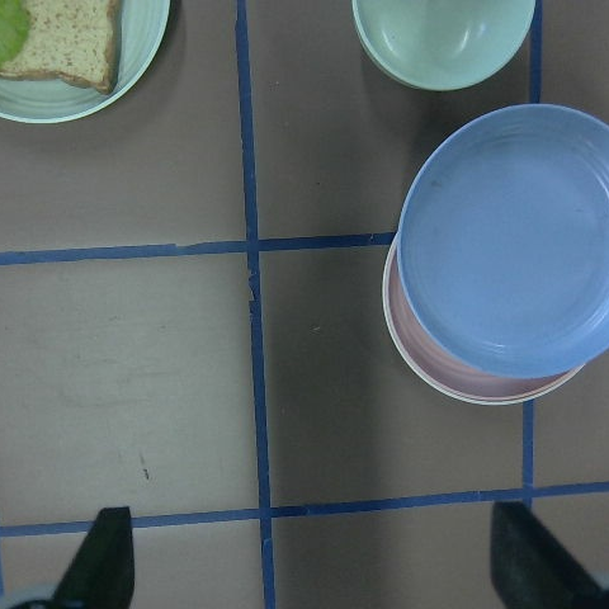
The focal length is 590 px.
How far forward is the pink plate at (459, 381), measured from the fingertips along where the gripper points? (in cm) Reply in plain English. The gripper's remaining advance to be level with the pink plate at (459, 381) is 34.5 centimeters.
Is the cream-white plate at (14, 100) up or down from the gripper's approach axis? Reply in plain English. For pointing at the cream-white plate at (14, 100), the required vertical shift in the gripper frame is up.
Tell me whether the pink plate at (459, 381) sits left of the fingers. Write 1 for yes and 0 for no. 0
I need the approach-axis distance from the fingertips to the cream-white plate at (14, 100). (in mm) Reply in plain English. To be level with the cream-white plate at (14, 100), the gripper must still advance 326 millimeters.
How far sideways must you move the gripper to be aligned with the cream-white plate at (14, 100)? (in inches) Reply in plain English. To be in line with the cream-white plate at (14, 100), the fingertips should slide 8.3 inches to the left.
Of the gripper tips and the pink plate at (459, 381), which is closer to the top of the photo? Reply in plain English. The pink plate at (459, 381) is nearer the top of the photo than the gripper tips.
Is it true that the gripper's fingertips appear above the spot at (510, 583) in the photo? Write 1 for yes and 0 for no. 1.
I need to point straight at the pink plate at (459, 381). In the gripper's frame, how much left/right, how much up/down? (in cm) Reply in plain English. The alignment correction needed for the pink plate at (459, 381) in the gripper's frame is 15.5 centimeters to the right and 4.6 centimeters down.
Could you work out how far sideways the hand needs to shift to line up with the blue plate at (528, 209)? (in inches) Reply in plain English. Lining my fingers up with the blue plate at (528, 209) takes a sideways move of 8.2 inches to the right.
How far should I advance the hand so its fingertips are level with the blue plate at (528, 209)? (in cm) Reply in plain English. In the gripper's forward direction, the gap from the tips to the blue plate at (528, 209) measures 35.1 centimeters.
